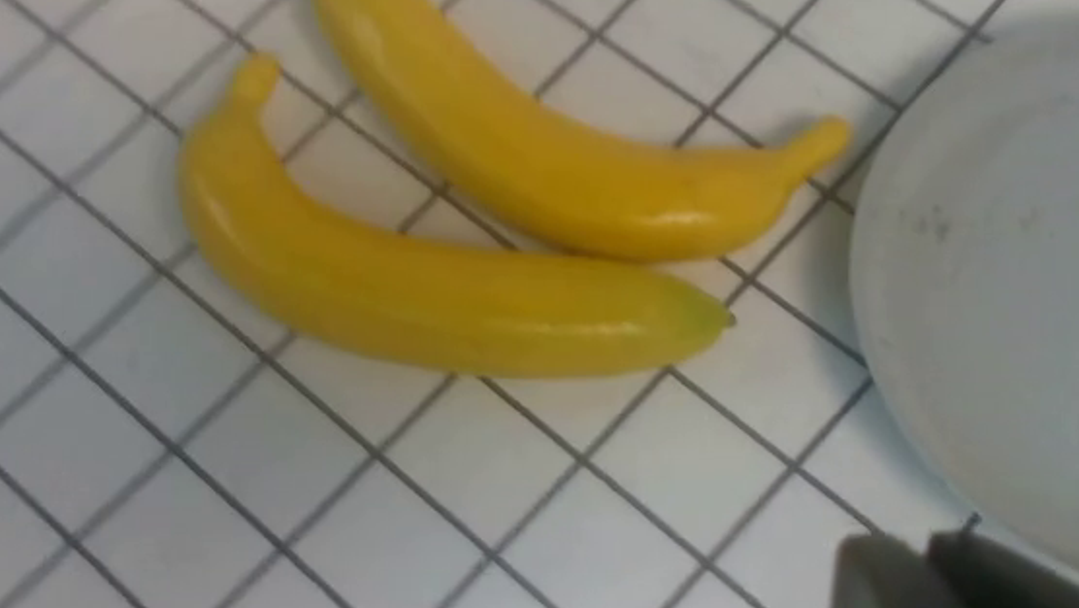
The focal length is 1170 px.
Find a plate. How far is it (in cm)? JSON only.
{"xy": [1006, 305], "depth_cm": 35.9}
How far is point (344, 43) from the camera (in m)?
0.376
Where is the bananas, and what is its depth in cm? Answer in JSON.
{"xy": [425, 274], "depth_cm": 33.6}
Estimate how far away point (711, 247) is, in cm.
35.2
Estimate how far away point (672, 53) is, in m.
0.396
